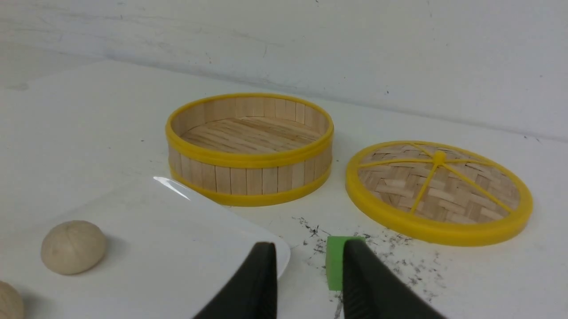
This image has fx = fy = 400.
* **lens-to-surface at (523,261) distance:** 0.399 m.
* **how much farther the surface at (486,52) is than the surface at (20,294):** 0.304 m.
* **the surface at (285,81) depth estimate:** 0.837 m.
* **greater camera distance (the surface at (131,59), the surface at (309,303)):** The surface at (131,59).
